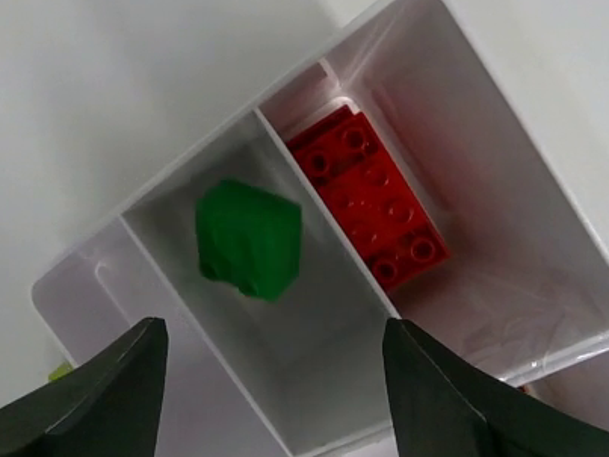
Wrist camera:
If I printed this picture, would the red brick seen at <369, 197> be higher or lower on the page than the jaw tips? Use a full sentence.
In the picture, the red brick seen at <369, 197> appears higher than the jaw tips.
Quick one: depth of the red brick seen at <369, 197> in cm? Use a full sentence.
The red brick seen at <369, 197> lies at roughly 22.3 centimetres from the camera.
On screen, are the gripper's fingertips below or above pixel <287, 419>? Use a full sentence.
The gripper's fingertips appear above pixel <287, 419> in the camera image.
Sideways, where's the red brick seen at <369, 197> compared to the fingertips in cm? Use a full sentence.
The horizontal offset in the image from the tool tip to the red brick seen at <369, 197> is 3.5 centimetres to the right.
